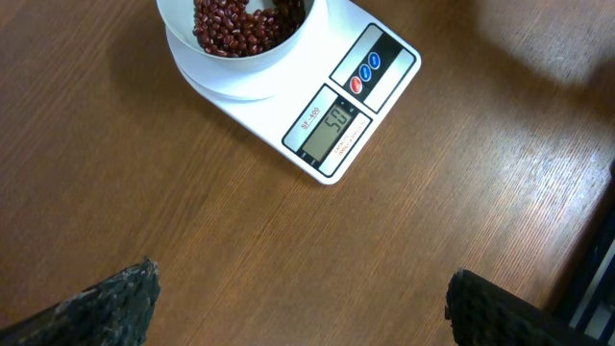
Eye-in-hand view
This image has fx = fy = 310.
[INFO] jaw tips to the display forward along the tool axis: 0.204 metres
[INFO] forward gap from the jaw tips along the gripper's pointing direction to the white bowl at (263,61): 0.182 metres
[INFO] the display lateral side relative to the gripper: right
[INFO] hand lateral shift for the scale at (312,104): right: 0.004 metres
